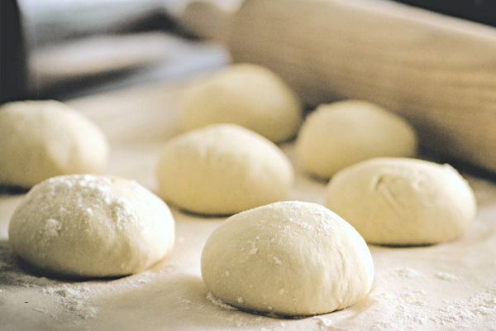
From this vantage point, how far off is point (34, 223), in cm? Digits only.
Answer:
38.9
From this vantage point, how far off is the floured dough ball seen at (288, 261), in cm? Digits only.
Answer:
34.8
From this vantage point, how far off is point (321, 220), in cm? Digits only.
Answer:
36.7
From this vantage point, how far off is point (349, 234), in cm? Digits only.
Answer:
36.7
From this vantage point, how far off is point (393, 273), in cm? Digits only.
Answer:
39.5
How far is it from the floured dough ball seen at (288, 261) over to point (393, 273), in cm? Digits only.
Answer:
7.3
